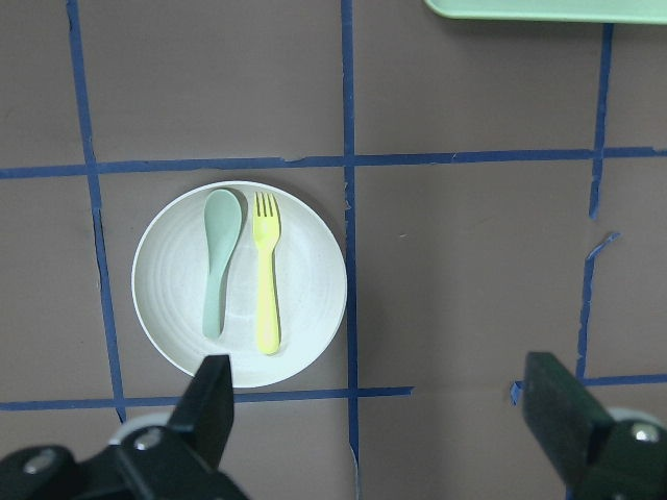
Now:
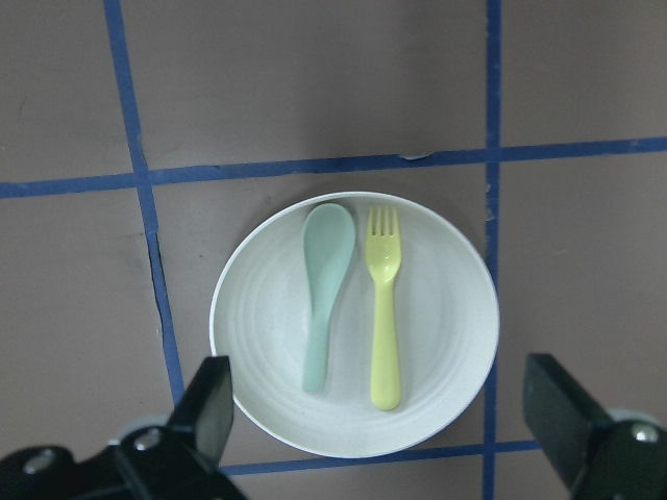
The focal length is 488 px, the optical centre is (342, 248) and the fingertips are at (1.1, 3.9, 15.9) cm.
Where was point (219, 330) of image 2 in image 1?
[140, 283]
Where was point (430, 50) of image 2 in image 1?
[302, 84]
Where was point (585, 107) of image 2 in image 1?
[417, 129]
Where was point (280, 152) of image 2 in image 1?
[193, 153]
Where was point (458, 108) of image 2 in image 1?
[323, 126]
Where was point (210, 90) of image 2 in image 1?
[143, 107]
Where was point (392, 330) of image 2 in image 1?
[271, 290]
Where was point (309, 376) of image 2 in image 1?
[207, 324]
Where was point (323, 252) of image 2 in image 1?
[220, 227]
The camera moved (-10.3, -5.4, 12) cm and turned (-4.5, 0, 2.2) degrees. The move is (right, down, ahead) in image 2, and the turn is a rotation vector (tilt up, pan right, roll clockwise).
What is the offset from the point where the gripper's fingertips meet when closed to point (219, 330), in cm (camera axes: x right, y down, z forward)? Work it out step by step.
Match in image 1: (140, 283)
Lens distortion: small
Without the rotation = (140, 283) rotated by (4.5, 0, -2.2) degrees = (141, 252)
Parallax in x = 141 - 219 = -78 px
Pixels from centre = 141 - 342 = -201 px
Depth = (focal length * move right - pixels from centre * move ahead) / parallax = (488 * (-10.3) - (-201) * 12) / (-78) = (-5026.4 - (-2412)) / (-78) = -2614.4 / (-78) = 33.5 cm
Right of the camera = (x - centre x) * depth / focal length = (219 - 342) * 33.5 / 488 = -8.4 cm
Down from the camera = (y - centre y) * depth / focal length = (330 - 248) * 33.5 / 488 = 5.6 cm
From the fingertips = (right, down, depth) - fingertips = (-8.4, 5.6, 33.5) - (1.1, 3.9, 15.9) = (-9.5, 1.7, 17.6) cm
If I closed now, would that point be between the fingertips? no
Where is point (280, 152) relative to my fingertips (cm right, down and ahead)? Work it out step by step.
Match in image 1: (193, 153)
Lens distortion: small
Without the rotation = (193, 153) rotated by (4.5, 0, -2.2) degrees = (186, 118)
Parallax in x = 186 - 280 = -94 px
Pixels from centre = 186 - 342 = -156 px
Depth = (focal length * move right - pixels from centre * move ahead) / parallax = (488 * (-10.3) - (-156) * 12) / (-94) = (-5026.4 - (-1872)) / (-94) = -3154.4 / (-94) = 33.6 cm
Right of the camera = (x - centre x) * depth / focal length = (280 - 342) * 33.6 / 488 = -4.3 cm
Down from the camera = (y - centre y) * depth / focal length = (152 - 248) * 33.6 / 488 = -6.6 cm
From the fingertips = (right, down, depth) - fingertips = (-4.3, -6.6, 33.6) - (1.1, 3.9, 15.9) = (-5.4, -10.5, 17.7) cm
If I closed now, would that point be between the fingertips? no
